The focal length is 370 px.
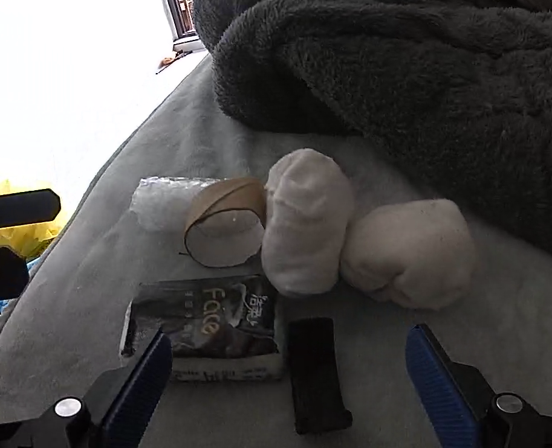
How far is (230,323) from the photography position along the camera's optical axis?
158 mm

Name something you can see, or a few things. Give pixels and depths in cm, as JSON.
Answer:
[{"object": "cardboard roll", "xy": [226, 229], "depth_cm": 22.2}, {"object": "black strip", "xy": [318, 383], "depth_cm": 14.2}]

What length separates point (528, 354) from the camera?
138 mm

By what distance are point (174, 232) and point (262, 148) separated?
112 mm

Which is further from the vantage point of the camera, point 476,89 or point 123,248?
point 123,248

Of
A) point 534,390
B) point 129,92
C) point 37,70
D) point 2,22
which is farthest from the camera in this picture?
point 129,92

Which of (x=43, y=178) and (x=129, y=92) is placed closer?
(x=43, y=178)

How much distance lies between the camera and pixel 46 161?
1.211 m

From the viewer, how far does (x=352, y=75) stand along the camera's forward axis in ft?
0.703

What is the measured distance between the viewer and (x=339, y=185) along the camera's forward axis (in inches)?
6.19

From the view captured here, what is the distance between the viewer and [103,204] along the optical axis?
27.8 cm

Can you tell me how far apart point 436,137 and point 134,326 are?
0.631 feet

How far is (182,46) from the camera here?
208.8 centimetres

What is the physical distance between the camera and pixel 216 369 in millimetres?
144

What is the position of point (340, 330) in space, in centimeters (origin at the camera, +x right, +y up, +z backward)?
(3.0, -5.0, -16.8)

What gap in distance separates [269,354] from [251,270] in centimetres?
6.5

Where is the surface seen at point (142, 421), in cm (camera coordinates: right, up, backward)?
(-3.5, -5.1, -8.3)

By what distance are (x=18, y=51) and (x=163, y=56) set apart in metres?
1.130
